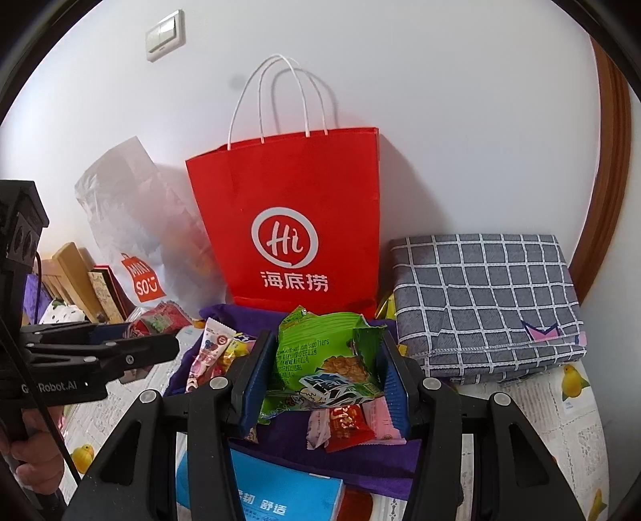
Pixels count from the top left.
pixel (460, 221) camera distance (inches) ... 14.0
Euclidean distance pixel (229, 108) to pixel (294, 321) (inches) ... 13.8
pixel (485, 344)-pixel (229, 108) closer to camera ... pixel (485, 344)
camera range gap pixel (502, 166) over pixel (294, 321) (inches) ... 6.4
direct distance pixel (460, 221)–pixel (502, 166) (inches) ... 4.8
range to pixel (204, 180) (inches) ... 10.1
